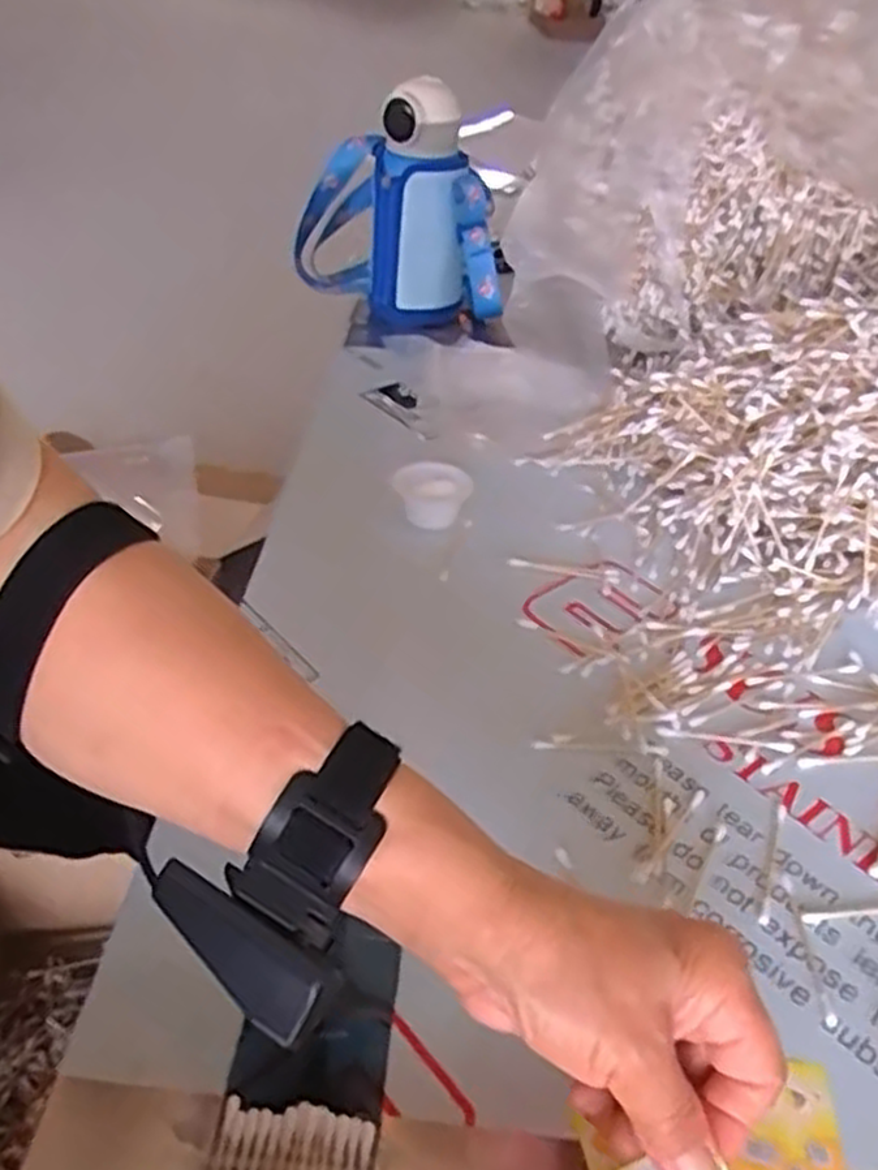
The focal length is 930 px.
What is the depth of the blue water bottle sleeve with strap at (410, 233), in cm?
92.6
